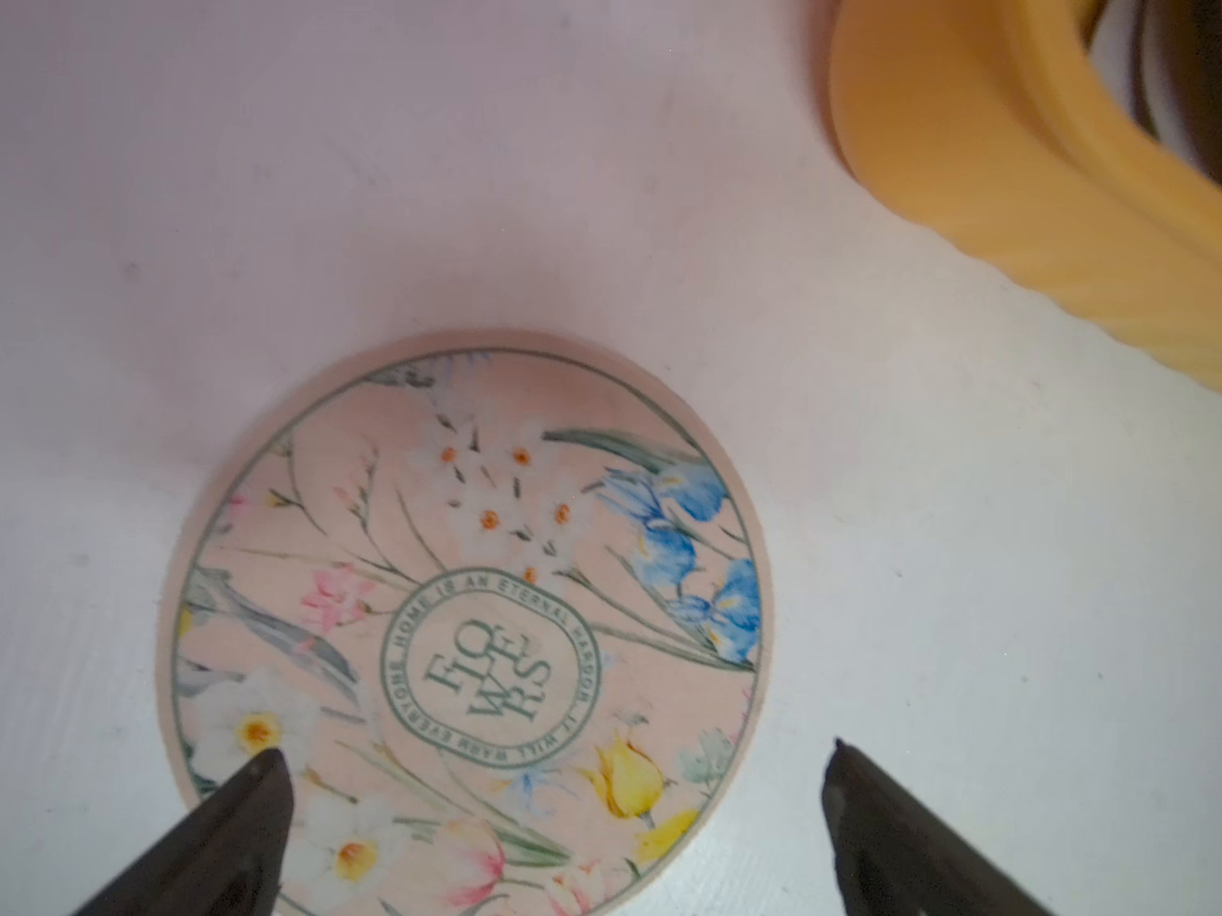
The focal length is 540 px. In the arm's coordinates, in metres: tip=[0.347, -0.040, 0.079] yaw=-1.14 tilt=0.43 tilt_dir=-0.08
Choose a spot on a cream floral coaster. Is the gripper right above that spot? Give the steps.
Cream floral coaster: pixel (461, 638)
Spot straight below the gripper: (501, 642)
Error right in the image ≈ -0.011 m
Error up in the image ≈ 0.003 m
Image right, in the arm's axes = (cos(yaw), sin(yaw)) = (cos(-1.14), sin(-1.14)) = (0.418, -0.909)
Image up, in the arm's axes = (-sin(yaw), cos(yaw)) = (0.909, 0.418)
Move = error right · image right + error up · image up = -0.011 · (0.418, -0.909) + 0.003 · (0.909, 0.418) = (-0.002, 0.011) m
Goal = tip + move = (0.347, -0.040) + (-0.002, 0.011) = (0.345, -0.029) m
Length of the move = √((-0.002)² + 0.011²) = 0.011 m
Lined up (within 0.02 m)? 0.011 < 0.02, so yes
